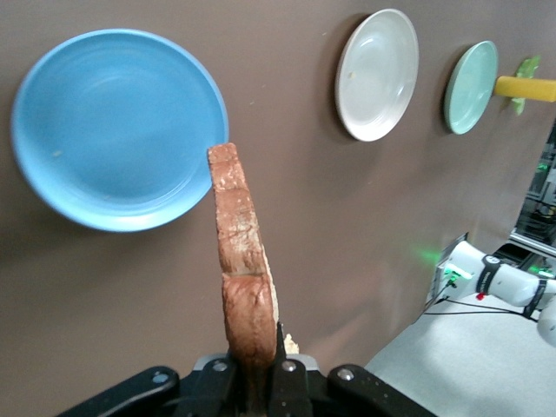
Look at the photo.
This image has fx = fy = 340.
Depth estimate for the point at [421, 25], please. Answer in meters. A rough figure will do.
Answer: Roughly 0.59 m
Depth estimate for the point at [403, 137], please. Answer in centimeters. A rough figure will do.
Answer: Roughly 69 cm
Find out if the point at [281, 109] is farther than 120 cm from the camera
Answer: No
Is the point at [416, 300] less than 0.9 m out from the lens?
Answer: No
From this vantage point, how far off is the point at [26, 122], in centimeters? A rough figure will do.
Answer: Roughly 28 cm
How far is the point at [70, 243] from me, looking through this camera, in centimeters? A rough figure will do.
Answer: Roughly 35 cm
